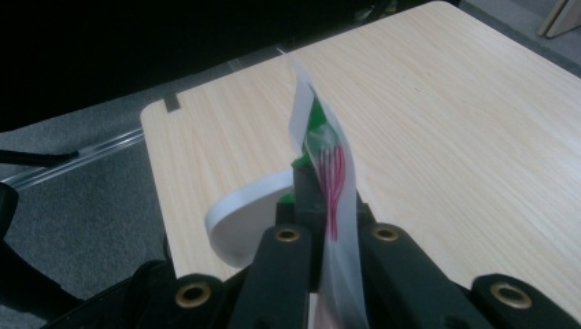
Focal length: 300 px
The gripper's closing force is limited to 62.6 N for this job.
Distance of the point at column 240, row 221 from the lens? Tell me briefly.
Roughly 161 mm from the viewpoint.
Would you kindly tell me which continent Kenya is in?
Africa
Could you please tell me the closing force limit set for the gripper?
The gripper's closing force limit is 62.6 N.
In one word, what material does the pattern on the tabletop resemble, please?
Wood
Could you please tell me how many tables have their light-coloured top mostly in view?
Just one
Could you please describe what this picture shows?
A dark gripper holds a thin white packet with green and pink markings above a light wood-grain table, with a rounded white object behind it and grey carpet below.
